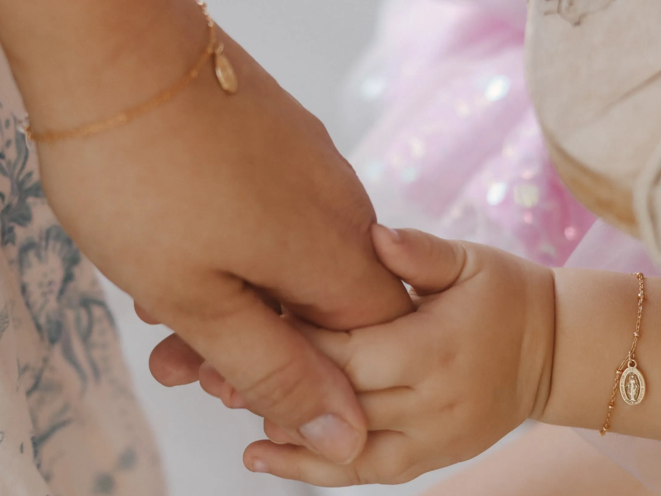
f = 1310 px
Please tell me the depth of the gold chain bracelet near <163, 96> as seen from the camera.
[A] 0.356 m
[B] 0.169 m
A
